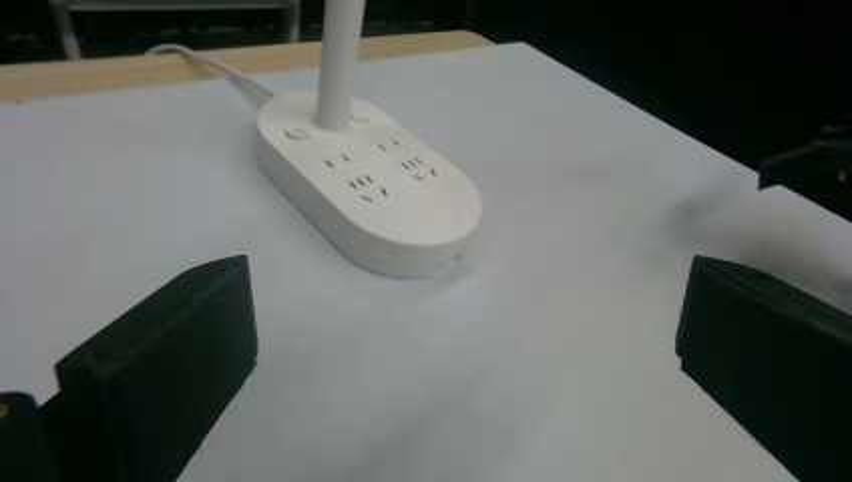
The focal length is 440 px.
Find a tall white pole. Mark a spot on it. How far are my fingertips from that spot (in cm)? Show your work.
Where the fingertips would meet: pixel (463, 270), depth ≈ 11.4 cm
Tall white pole: pixel (336, 61), depth ≈ 26.6 cm
Ahead = object depth − fingertip depth = 26.6 − 11.4 = 15.2 cm
Right of the fingertips ≈ -6.4 cm
Down from the fingertips ≈ -11.8 cm
Total distance = √(ahead² + right² + down²) = √(15.2² + (-6.4)² + (-11.8)²) = 20.3 cm
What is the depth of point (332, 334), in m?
0.224
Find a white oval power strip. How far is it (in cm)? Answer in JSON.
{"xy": [372, 189], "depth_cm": 26.6}
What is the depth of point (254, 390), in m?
0.194
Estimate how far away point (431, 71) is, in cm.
48.9
